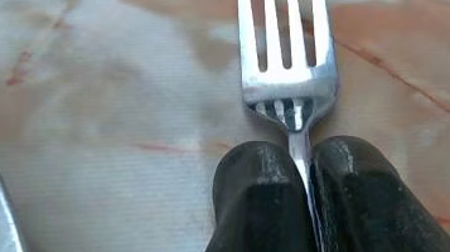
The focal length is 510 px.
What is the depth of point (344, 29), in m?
0.149
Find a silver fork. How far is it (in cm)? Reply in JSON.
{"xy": [293, 95], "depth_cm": 12.9}
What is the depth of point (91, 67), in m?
0.137
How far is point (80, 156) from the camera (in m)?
0.117
